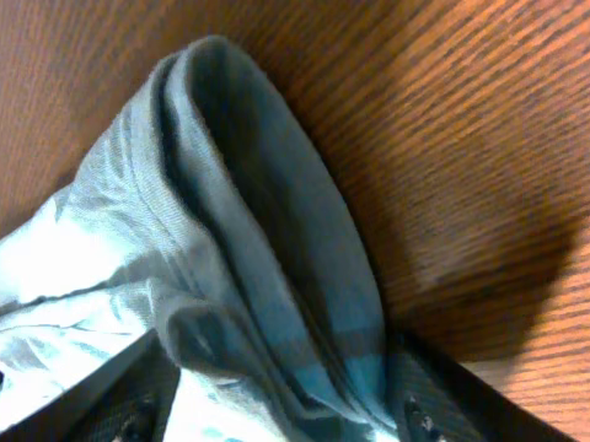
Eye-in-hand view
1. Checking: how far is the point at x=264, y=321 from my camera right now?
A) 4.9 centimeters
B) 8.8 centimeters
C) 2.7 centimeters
B)
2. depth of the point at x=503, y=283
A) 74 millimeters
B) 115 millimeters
A)
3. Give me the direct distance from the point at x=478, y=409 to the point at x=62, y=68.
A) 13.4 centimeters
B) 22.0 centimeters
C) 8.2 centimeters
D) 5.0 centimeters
A)
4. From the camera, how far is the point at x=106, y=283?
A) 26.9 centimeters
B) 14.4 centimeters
B)
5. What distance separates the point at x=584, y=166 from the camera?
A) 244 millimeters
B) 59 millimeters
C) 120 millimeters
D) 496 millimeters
B)
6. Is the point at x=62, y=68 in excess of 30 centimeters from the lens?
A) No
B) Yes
A)
